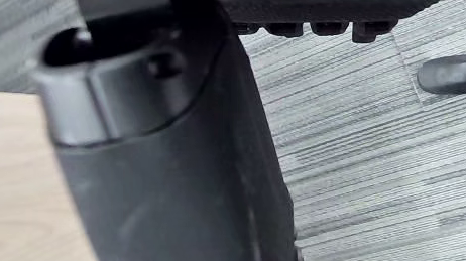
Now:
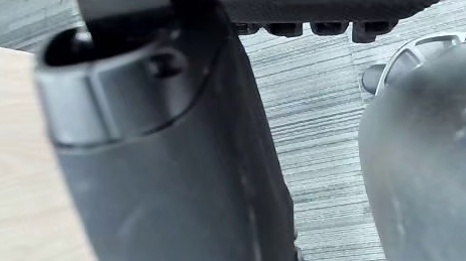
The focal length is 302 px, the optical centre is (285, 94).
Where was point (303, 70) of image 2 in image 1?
[346, 75]
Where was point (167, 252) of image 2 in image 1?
moved
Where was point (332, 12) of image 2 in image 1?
on the gripper
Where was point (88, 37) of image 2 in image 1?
on the gripper
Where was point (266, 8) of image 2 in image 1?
on the gripper
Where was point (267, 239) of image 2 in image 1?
on the gripper
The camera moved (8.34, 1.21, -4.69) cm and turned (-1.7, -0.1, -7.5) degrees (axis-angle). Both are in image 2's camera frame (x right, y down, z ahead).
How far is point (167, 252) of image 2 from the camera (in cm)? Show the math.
Same point in image 1: it moved, so can't triangulate
Estimated depth ~ 4.8 cm
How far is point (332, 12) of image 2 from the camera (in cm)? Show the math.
Same point in image 1: it moves with the camera, so can't triangulate
Estimated depth ~ 7.3 cm
